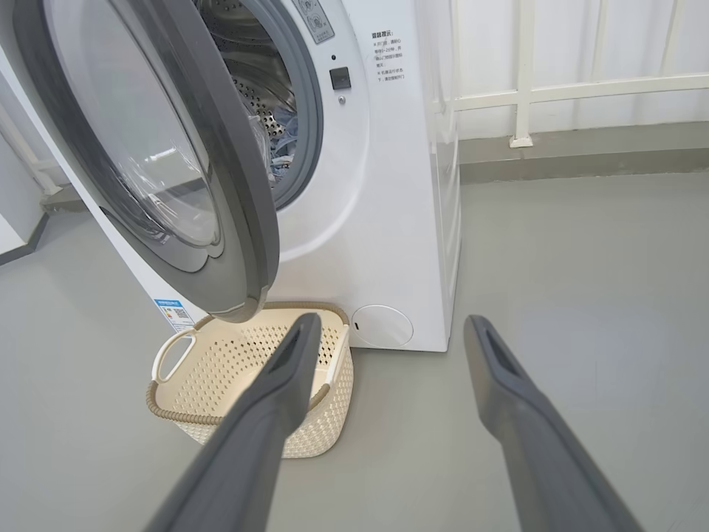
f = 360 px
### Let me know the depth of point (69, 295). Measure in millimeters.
1145 mm.

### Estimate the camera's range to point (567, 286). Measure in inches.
27.4 in.

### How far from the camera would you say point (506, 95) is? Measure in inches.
41.7 in.

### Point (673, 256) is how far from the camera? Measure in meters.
0.694 m.

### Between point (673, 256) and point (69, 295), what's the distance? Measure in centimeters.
160.1 cm.

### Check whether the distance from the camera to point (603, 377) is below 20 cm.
No.

